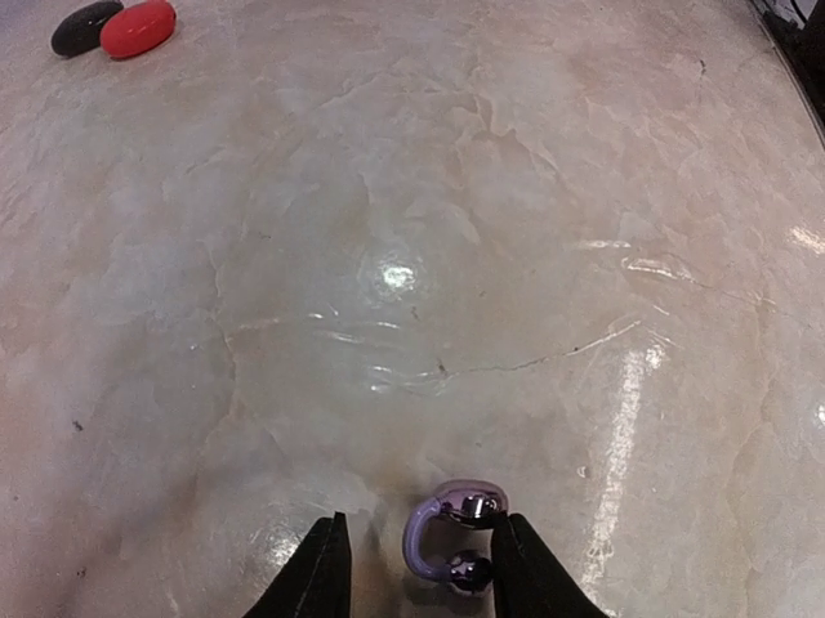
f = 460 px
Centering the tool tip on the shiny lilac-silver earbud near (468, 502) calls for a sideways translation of 11 mm to the right.
